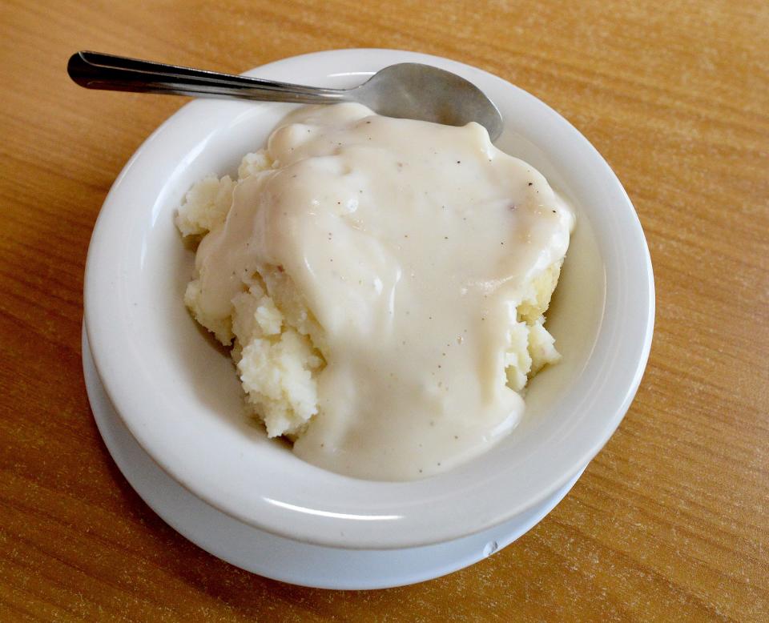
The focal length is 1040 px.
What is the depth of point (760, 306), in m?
0.381
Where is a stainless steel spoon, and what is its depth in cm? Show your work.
Location: (374, 93)
Edge pixels: (70, 70), (496, 109)
Span in the image = √((496 − 70)² + (109 − 70)²) = 428 px
Physical span ≈ 14.9 cm
Distance from the camera = focal length × physical span / span in the image = 1040 × 14.9 / 428 = 36.2 cm
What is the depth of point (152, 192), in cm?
33.0
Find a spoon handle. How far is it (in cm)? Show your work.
Location: (187, 80)
Edge pixels: (66, 68), (345, 97)
Span in the image = √((345 − 66)² + (97 − 68)²) = 281 px
Physical span ≈ 9.3 cm
Distance from the camera = focal length × physical span / span in the image = 1040 × 9.3 / 281 = 34.4 cm
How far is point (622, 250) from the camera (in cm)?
32.8
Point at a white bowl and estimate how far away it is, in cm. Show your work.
Location: (205, 378)
Edge pixels: (89, 318), (646, 350)
Span in the image = √((646 − 89)² + (350 − 318)²) = 558 px
Physical span ≈ 16.5 cm
Distance from the camera = focal length × physical span / span in the image = 1040 × 16.5 / 558 = 30.8 cm
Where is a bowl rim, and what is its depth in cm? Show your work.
Location: (360, 517)
Edge pixels: (96, 361), (649, 345)
Span in the image = √((649 − 96)² + (361 − 345)²) = 553 px
Physical span ≈ 15.6 cm
Distance from the camera = focal length × physical span / span in the image = 1040 × 15.6 / 553 = 29.3 cm
